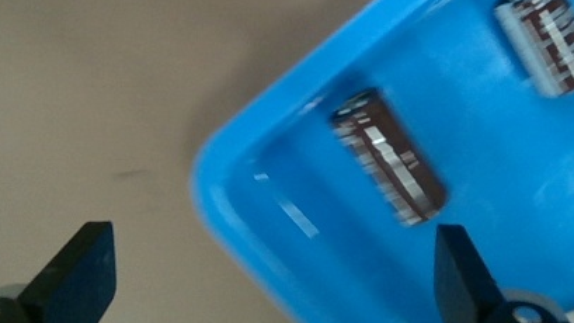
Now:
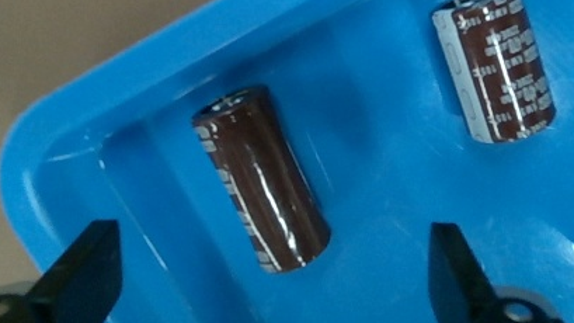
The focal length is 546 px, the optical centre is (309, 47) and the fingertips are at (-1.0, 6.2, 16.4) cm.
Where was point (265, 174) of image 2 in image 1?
[392, 153]
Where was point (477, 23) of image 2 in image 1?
[531, 11]
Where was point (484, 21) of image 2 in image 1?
[536, 9]
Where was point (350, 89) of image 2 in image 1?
[439, 76]
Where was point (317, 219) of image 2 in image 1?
[435, 178]
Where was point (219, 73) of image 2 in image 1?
[337, 86]
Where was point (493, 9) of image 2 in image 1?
out of view
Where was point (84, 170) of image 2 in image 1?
[248, 178]
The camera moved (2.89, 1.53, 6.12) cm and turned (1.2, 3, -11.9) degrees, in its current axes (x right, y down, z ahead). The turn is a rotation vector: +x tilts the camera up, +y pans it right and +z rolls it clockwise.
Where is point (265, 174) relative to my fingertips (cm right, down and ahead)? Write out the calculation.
In image 1: (392, 153)
Lens distortion: small
With the camera's turn undone = (392, 153) rotated by (-1.2, -3, 11.9) degrees = (339, 176)
Parallax in x = 339 - 265 = 74 px
Pixels from centre = 339 - 309 = 30 px
Depth = (focal length × move right - pixels from centre × move ahead) / parallax = (546 × 2.89 - 30 × 6.12) / 74 = (1577.94 - 183.6) / 74 = 1394.34 / 74 = 18.8 cm
Right of the camera = (x - centre x) × depth / focal length = (265 - 309) × 18.8 / 546 = -1.5 cm
Down from the camera = (y - centre y) × depth / focal length = (174 - 47) × 18.8 / 546 = 4.4 cm
Offset = (right, down, depth) - fingertips = (-1.5, 4.4, 18.8) - (-1.0, 6.2, 16.4) = (-0.5, -1.8, 2.4) cm
If I closed now, would that point be between the fingertips? no
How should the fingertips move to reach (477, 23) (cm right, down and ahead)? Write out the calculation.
In image 1: (531, 11)
Lens distortion: small
With the camera's turn undone = (531, 11) rotated by (-1.2, -3, 11.9) degrees = (500, 66)
Parallax in y = 66 - 23 = 43 px
Pixels from centre = 66 - 47 = 19 px
Depth = (focal length × move down - pixels from centre × move ahead) / parallax = (546 × 1.53 - 19 × 6.12) / 43 = (835.38 - 116.28) / 43 = 719.1 / 43 = 16.7 cm
Right of the camera = (x - centre x) × depth / focal length = (477 - 309) × 16.7 / 546 = 5.1 cm
Down from the camera = (y - centre y) × depth / focal length = (23 - 47) × 16.7 / 546 = -0.7 cm
Offset = (right, down, depth) - fingertips = (5.1, -0.7, 16.7) - (-1.0, 6.2, 16.4) = (6.1, -6.9, 0.3) cm
If I closed now, would that point be between the fingertips? no
